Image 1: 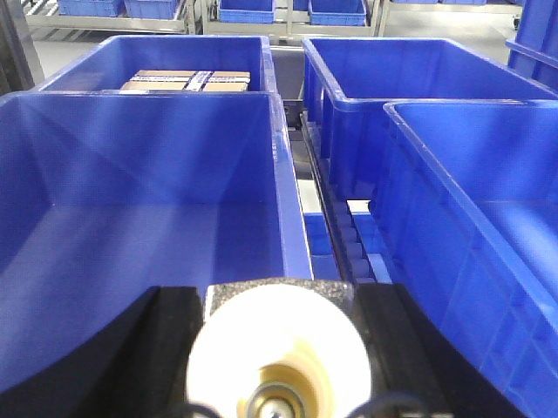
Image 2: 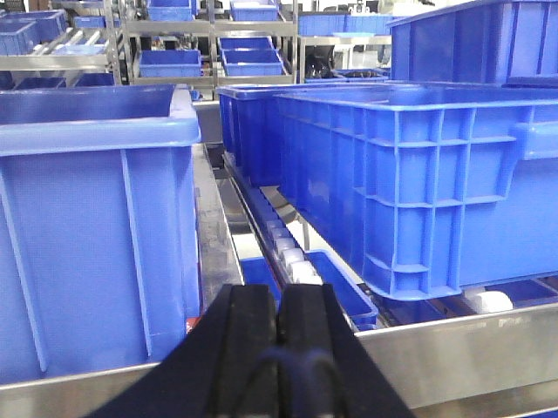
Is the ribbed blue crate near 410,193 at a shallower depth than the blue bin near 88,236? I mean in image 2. no
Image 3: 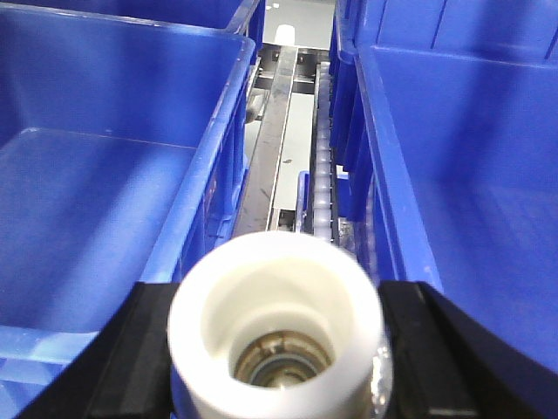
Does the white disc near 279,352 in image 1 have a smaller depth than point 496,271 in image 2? yes
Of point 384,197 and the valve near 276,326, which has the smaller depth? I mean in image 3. the valve near 276,326
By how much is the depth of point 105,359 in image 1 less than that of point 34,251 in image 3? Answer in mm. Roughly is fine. 364 mm
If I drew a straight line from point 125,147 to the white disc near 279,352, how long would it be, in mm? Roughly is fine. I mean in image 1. 542 mm
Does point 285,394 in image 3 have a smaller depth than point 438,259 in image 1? yes
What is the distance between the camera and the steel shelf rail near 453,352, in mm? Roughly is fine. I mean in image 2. 304 mm
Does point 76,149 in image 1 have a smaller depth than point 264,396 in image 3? no
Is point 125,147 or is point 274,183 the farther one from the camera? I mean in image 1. point 125,147
